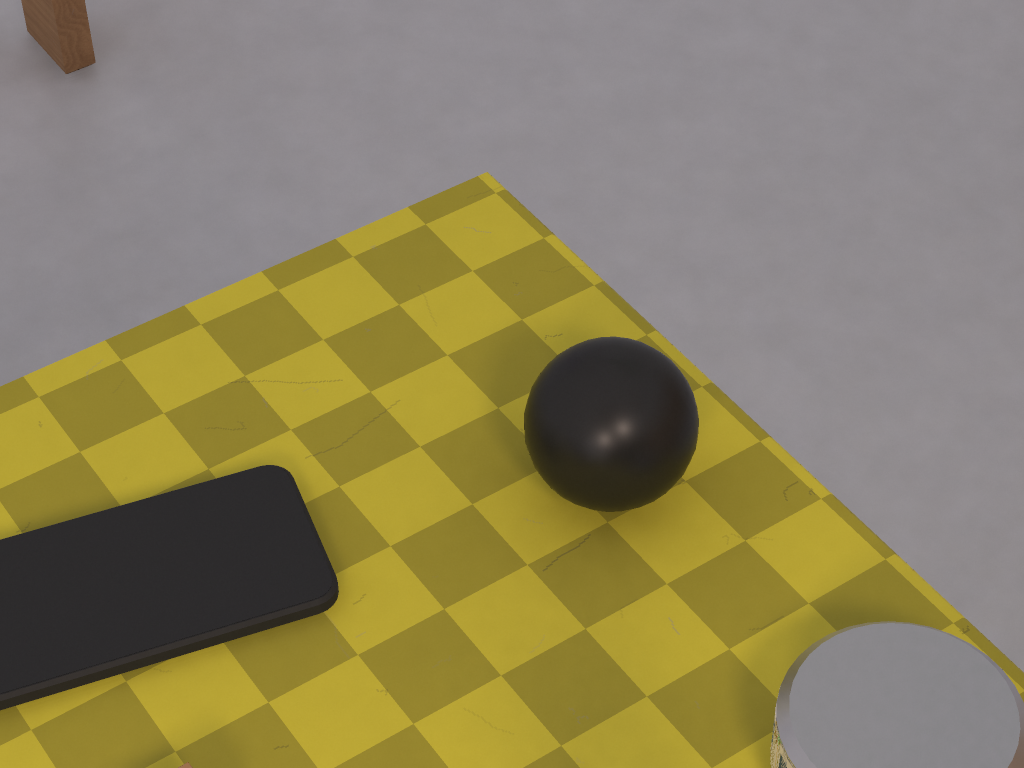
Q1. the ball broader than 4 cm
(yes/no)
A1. yes

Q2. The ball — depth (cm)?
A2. 80.0

